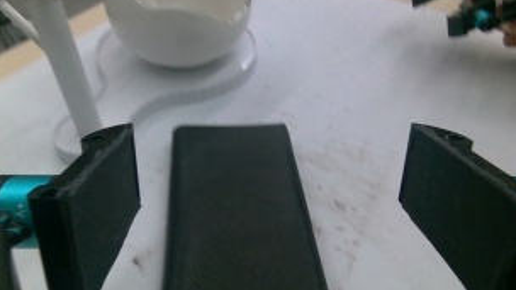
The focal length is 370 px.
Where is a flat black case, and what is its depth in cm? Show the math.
Pixel: (243, 236)
Edge pixels: (167, 234), (313, 234)
Span in pixels = 313 - 167 = 146 px
True span ≈ 9.1 cm
Depth = focal length · true span / span in pixels = 370 · 9.1 / 146 = 23.1 cm
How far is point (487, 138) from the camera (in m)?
0.323
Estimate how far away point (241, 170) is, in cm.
26.6
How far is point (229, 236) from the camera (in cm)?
22.7
